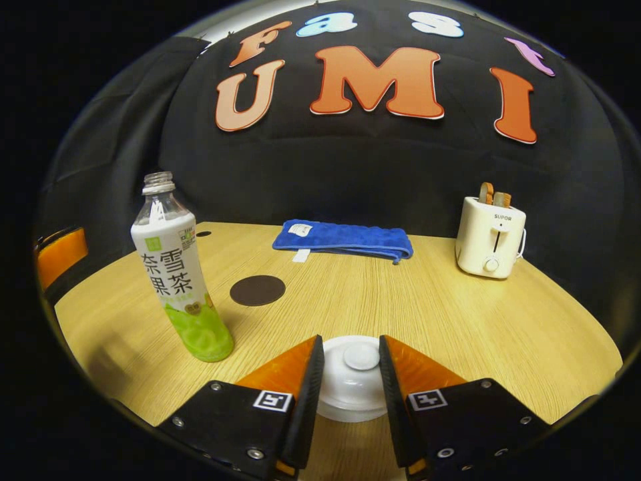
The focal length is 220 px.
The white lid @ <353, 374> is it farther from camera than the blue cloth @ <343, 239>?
Nope
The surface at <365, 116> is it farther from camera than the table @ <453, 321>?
Yep
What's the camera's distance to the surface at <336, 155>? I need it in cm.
Around 57.2 cm
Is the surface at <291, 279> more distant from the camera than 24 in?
Nope
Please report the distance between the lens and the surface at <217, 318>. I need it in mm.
Around 177 mm
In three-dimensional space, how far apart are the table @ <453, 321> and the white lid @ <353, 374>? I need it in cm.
Around 21.0 cm
